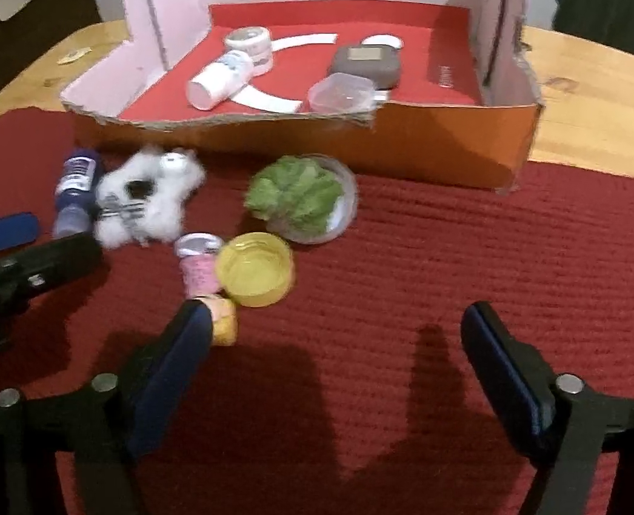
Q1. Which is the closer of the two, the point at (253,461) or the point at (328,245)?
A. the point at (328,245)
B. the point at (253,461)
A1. B

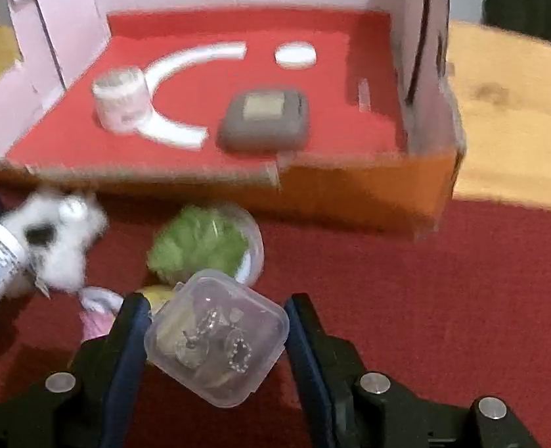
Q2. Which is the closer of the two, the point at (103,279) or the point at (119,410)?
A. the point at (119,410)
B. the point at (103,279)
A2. A

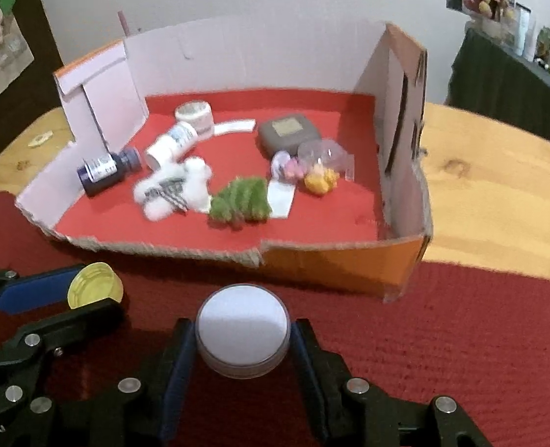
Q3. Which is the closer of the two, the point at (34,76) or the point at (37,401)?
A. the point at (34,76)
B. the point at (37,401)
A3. B

